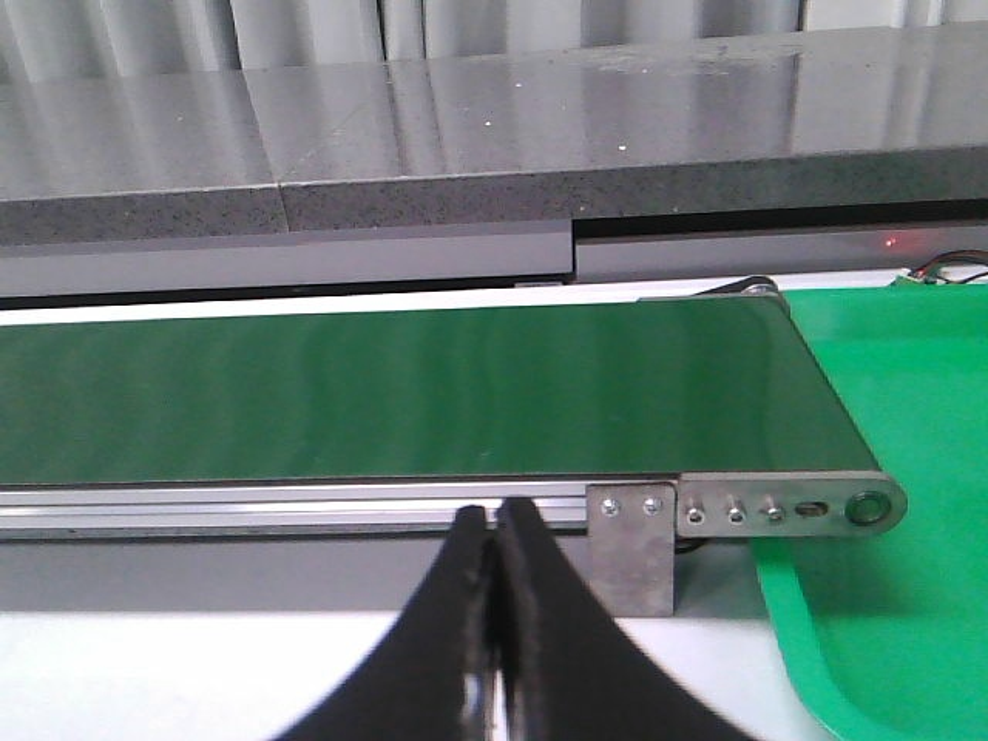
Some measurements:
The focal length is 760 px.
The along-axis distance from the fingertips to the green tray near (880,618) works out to 15.3 cm.
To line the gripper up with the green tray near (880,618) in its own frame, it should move 15.2 cm to the right and 13.6 cm down.
